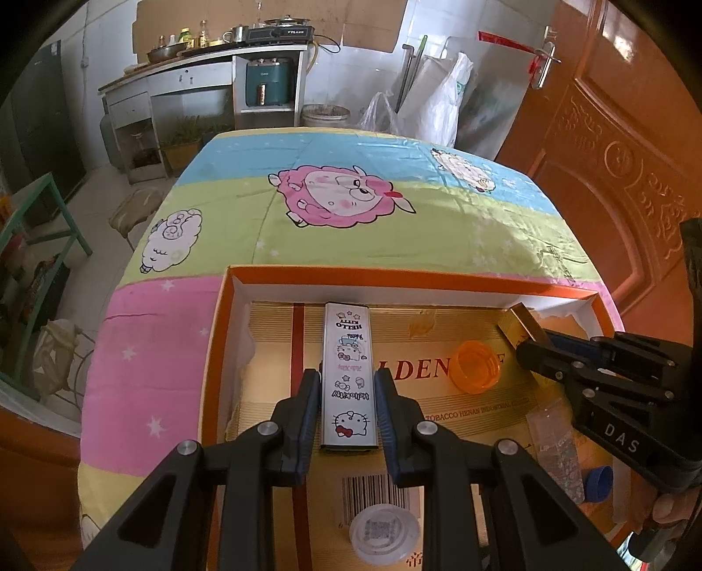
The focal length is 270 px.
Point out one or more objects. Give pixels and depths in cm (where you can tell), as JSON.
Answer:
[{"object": "clear round lid", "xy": [382, 534]}, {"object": "long white Hello Kitty box", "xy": [348, 374], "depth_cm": 12.2}, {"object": "wooden door", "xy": [614, 132]}, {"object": "orange cap", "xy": [477, 367], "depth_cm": 14.2}, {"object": "clear packet", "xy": [555, 448]}, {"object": "gold box", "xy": [522, 325], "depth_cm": 15.1}]

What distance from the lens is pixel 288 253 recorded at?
18.2 centimetres

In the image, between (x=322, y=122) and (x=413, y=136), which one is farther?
(x=322, y=122)

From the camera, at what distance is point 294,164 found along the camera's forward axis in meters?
0.252

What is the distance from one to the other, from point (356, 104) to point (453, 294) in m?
1.813

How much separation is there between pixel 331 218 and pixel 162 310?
0.470 ft

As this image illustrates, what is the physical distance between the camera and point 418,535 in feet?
0.282

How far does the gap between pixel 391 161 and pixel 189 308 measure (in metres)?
0.266

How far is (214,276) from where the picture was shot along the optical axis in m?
0.162

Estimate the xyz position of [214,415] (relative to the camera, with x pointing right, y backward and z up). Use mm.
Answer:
(-58, -99, -46)

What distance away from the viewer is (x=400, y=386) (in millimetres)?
136

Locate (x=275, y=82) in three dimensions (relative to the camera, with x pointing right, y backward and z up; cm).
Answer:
(-37.3, -98.3, 114.6)

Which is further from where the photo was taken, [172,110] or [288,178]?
[172,110]

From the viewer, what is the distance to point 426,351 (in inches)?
5.94

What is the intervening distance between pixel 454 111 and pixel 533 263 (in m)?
1.071

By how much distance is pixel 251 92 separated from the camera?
1.001 meters

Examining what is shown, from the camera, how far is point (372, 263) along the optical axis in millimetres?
187

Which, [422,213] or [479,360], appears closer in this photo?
[479,360]
